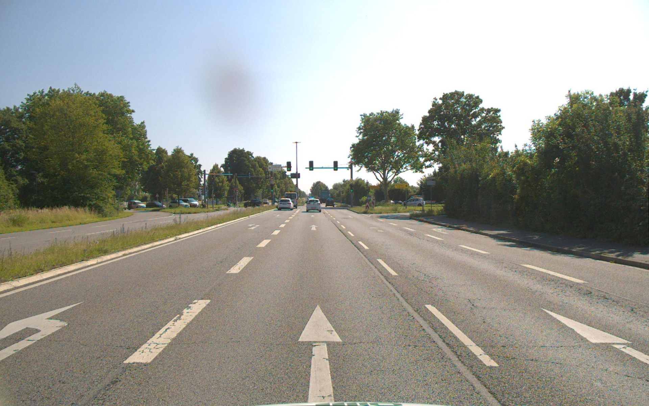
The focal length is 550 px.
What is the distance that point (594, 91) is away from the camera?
24851 mm

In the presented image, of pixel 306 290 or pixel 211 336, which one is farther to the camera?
pixel 306 290

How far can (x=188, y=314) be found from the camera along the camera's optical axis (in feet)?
23.7

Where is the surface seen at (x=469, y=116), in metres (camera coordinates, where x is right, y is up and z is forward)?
(14.24, 8.06, 55.72)

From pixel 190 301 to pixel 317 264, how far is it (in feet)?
16.9

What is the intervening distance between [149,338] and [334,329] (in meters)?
2.10

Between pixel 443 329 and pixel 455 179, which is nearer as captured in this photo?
pixel 443 329

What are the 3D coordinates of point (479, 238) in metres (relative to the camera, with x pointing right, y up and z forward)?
(6.55, -1.61, 23.84)

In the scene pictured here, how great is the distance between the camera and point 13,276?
961 cm

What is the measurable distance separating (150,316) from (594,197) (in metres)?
19.6

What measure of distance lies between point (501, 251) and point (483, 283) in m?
7.30

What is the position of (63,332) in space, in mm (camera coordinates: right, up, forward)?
(-3070, -1455, 6282)

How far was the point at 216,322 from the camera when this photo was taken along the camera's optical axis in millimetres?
6852

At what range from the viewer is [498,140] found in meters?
57.9

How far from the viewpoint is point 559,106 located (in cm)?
2607

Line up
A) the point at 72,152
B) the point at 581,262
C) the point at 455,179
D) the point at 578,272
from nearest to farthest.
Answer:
1. the point at 578,272
2. the point at 581,262
3. the point at 455,179
4. the point at 72,152

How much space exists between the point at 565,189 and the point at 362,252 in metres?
13.3

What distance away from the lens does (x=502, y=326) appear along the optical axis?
6.83 metres

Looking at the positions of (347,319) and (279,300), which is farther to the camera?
(279,300)

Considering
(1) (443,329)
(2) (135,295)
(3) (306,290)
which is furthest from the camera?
(3) (306,290)

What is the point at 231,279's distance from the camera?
33.6 ft

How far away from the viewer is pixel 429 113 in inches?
2200

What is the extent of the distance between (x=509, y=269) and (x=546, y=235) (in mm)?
11803
